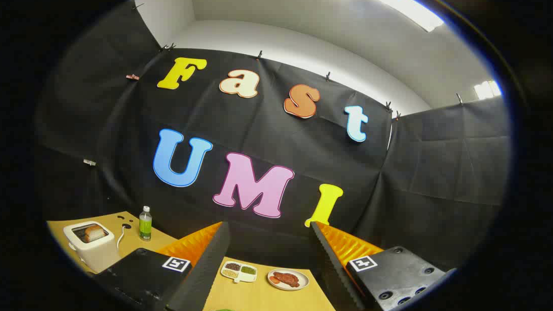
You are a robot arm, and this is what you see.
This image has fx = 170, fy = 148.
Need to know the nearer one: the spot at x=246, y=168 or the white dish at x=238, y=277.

white dish at x=238, y=277

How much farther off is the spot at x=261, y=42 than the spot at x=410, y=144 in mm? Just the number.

232

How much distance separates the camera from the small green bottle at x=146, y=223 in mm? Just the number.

508

